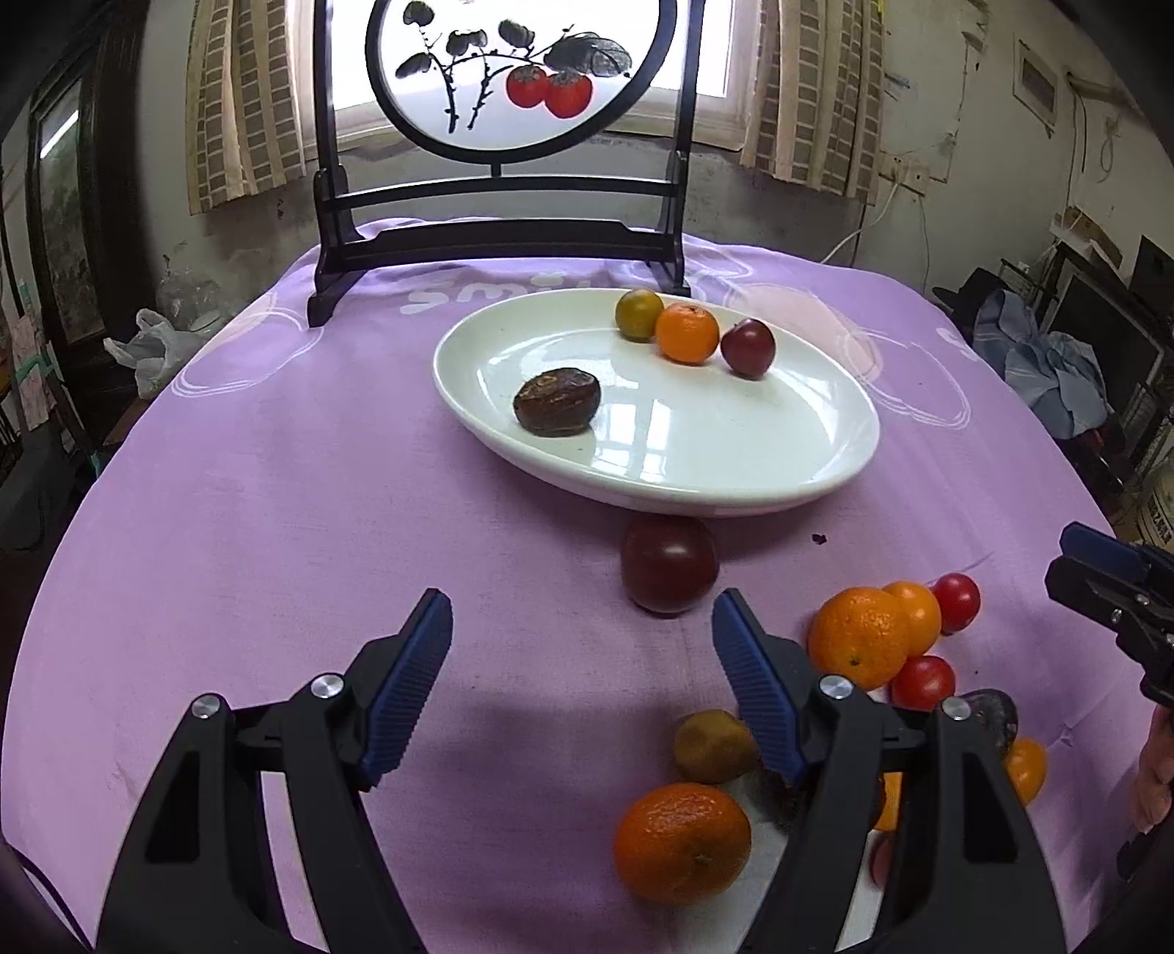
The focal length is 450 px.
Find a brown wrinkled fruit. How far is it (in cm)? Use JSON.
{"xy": [557, 400], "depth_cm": 21.1}
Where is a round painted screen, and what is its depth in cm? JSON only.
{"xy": [508, 147], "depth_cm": 31.6}
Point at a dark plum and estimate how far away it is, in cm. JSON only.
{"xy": [748, 347], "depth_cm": 28.1}
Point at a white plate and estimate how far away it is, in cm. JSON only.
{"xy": [807, 469], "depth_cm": 23.1}
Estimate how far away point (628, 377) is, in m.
0.287
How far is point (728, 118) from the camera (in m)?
0.730
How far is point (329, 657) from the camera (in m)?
0.154
